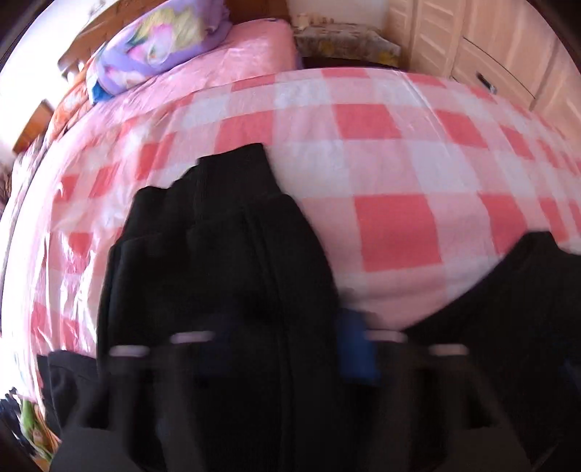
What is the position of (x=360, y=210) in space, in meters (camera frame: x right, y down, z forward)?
(0.048, -0.020, 0.146)

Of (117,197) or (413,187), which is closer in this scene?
(413,187)

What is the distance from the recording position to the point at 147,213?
0.540 ft

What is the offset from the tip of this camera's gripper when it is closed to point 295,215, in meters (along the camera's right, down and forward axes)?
(0.004, -0.050, 0.011)

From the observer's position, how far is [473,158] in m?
0.151

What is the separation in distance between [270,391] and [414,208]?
14.4cm

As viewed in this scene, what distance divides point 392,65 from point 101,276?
1.405 m

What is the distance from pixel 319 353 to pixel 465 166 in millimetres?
195

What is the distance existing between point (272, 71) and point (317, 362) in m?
0.617

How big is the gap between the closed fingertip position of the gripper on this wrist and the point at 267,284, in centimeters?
2.4

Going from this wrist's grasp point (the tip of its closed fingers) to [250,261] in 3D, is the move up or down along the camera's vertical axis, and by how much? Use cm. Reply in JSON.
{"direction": "up", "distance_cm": 2.3}

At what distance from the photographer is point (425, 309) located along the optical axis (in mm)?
115

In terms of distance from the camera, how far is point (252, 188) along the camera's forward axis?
0.526 feet

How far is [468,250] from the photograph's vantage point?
12.3 centimetres

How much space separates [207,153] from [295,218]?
0.114 m

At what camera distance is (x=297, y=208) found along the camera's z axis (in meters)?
0.145

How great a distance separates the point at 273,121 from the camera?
19.2 cm

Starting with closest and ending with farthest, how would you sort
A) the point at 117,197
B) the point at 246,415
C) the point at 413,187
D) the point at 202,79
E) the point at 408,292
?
the point at 246,415
the point at 408,292
the point at 413,187
the point at 117,197
the point at 202,79

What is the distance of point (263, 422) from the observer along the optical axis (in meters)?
0.069

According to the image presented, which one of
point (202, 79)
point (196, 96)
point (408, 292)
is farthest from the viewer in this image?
point (202, 79)

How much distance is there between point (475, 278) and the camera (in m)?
0.115

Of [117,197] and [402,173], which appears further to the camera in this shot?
[117,197]

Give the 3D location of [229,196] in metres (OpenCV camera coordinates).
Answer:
(-0.045, -0.032, 0.160)

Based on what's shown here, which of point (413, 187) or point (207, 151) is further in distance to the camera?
point (207, 151)

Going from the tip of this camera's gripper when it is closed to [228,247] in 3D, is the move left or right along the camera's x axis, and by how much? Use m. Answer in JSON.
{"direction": "left", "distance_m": 0.036}

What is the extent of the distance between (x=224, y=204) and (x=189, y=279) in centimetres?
5.8

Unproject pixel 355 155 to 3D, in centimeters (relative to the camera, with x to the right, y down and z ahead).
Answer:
(5.2, -6.7, 16.4)
